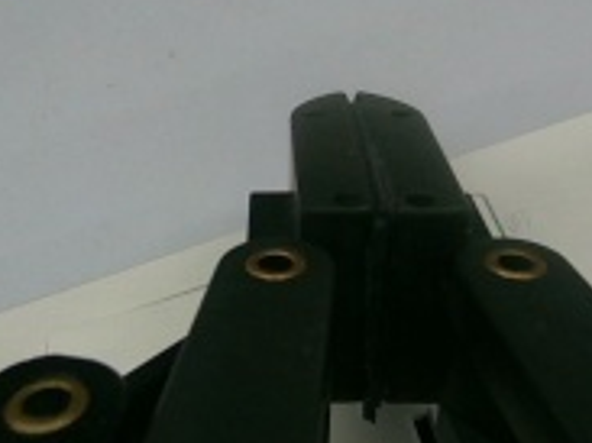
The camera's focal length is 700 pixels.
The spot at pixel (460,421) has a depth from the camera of 8.1 centimeters.
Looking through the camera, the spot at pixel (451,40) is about 16.9 centimeters away.
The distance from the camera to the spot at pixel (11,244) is 16.4 centimeters.
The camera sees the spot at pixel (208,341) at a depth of 6.3 centimeters.
